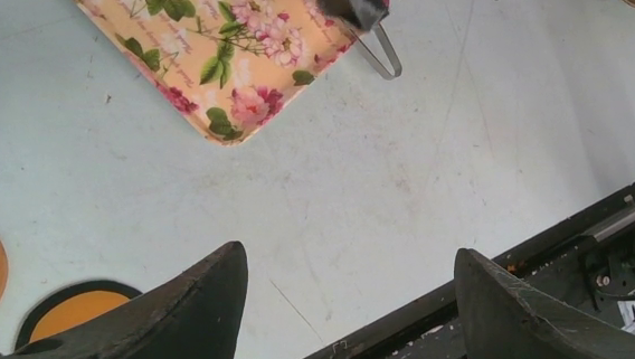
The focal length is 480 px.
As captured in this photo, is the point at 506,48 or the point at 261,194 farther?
the point at 506,48

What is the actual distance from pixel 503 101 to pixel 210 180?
310mm

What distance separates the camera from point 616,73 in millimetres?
557

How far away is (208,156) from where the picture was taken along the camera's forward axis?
1.273ft

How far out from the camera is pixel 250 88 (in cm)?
40.0

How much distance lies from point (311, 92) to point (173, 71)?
112 mm

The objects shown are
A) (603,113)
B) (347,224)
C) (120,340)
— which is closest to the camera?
(120,340)

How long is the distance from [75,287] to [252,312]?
0.425ft

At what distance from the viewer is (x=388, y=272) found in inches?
17.19

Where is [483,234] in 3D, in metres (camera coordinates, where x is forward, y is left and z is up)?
(0.477, -0.170, -0.056)

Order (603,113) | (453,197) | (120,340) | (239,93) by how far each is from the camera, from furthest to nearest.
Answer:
(603,113)
(453,197)
(239,93)
(120,340)

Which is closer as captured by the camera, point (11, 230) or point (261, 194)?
point (11, 230)

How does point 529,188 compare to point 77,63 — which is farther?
point 529,188

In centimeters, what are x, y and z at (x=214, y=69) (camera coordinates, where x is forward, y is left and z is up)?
(39.0, 8.1, 8.6)

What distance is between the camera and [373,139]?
440mm

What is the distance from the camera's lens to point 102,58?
0.367 metres

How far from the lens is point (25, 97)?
0.349m

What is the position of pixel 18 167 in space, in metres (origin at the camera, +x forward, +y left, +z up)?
(0.345, 0.204, 0.008)

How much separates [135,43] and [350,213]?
0.713ft

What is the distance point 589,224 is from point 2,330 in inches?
22.28

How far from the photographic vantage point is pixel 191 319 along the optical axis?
4.01 inches

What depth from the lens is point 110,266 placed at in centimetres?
35.9

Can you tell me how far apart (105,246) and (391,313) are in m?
0.247
